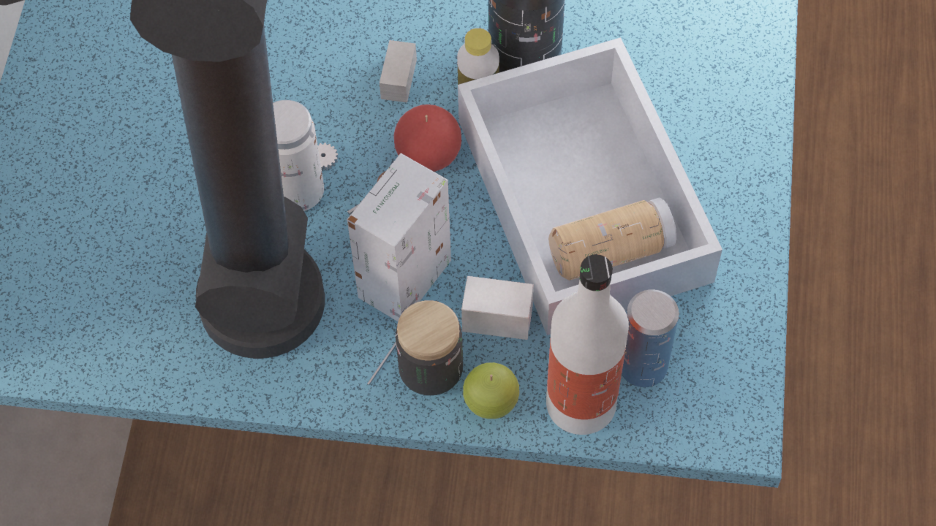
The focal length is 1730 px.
Relative to the camera, point 657,334 sits at a depth of 5.8 feet.
From the viewpoint of this photo, the box at 497,307 is 6.1 feet away.
From the lens, the bottle at 586,352 is about 5.5 feet away.
